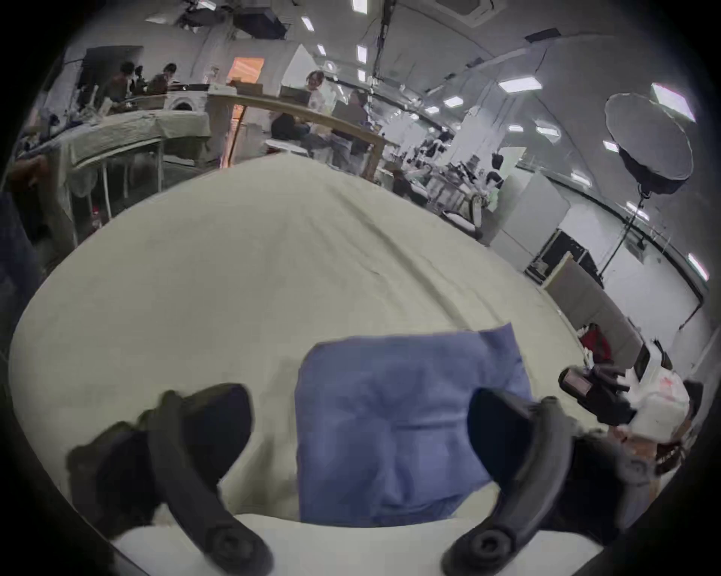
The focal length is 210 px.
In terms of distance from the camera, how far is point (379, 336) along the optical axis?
22.7 centimetres

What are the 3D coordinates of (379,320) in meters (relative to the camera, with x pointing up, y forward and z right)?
(-0.036, 0.245, 0.021)

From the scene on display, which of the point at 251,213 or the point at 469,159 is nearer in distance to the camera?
the point at 251,213

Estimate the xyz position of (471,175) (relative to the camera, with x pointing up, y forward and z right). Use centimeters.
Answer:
(157.6, 245.6, 153.8)

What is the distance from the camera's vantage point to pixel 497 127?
3.864 meters

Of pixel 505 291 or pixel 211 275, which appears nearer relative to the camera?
pixel 211 275

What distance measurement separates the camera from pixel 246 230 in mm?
265

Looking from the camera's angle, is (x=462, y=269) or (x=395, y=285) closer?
(x=395, y=285)

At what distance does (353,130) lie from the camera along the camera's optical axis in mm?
1369

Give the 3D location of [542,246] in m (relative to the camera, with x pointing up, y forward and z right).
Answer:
(0.733, 2.831, 3.168)

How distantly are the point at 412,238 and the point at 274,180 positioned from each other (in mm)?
375

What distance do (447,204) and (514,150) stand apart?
1.830 meters

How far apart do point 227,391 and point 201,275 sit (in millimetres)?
167

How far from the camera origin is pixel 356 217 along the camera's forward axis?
463mm

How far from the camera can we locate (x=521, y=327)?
428mm

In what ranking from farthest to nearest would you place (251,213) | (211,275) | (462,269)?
(462,269) > (251,213) > (211,275)

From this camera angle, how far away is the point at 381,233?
0.448 metres

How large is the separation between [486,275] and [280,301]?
0.601 meters

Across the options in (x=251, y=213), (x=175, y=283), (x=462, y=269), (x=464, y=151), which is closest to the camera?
(x=175, y=283)

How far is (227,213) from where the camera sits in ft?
0.914

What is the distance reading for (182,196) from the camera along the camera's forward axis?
10.29 inches

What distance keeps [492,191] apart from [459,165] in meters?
0.661

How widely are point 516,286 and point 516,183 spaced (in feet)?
11.243
